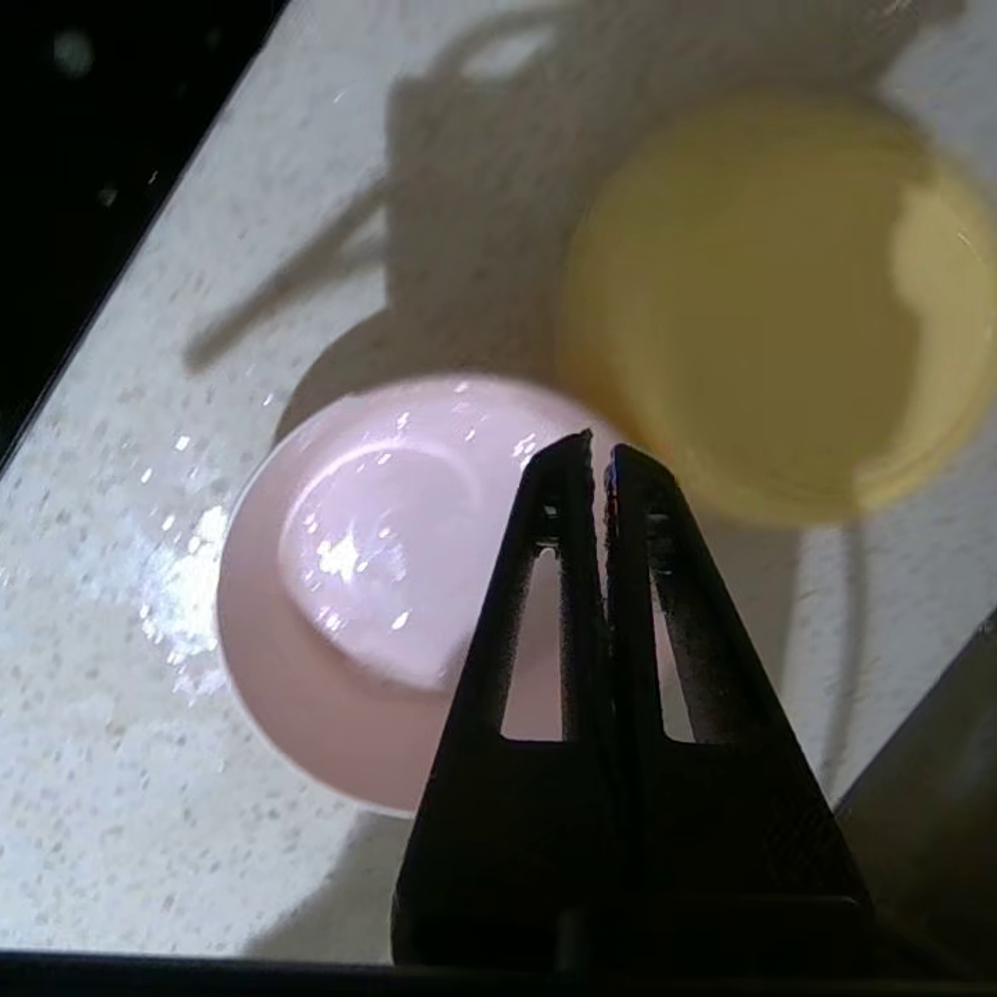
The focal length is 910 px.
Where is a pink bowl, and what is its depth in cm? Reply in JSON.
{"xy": [370, 514], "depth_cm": 26.3}
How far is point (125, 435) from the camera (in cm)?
25.4
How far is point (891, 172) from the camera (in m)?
0.216
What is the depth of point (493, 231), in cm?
25.4
